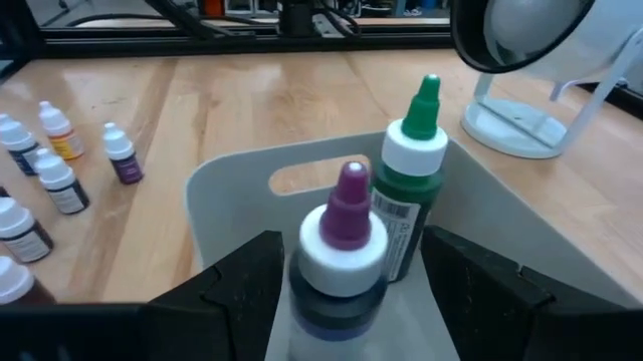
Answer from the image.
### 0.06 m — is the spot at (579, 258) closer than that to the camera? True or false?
False

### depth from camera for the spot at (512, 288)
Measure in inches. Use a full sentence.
In this image, the depth of the spot at (512, 288) is roughly 2.5 in.

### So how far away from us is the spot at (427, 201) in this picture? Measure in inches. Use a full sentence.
The estimated depth of the spot at (427, 201) from the camera is 5.9 in.

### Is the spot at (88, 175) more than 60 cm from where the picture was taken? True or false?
False

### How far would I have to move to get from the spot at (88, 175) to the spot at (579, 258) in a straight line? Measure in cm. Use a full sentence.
The spot at (579, 258) lies at a distance from the spot at (88, 175) of about 31.7 cm.

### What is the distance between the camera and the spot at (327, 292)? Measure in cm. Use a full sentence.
The spot at (327, 292) lies at roughly 10.1 cm from the camera.

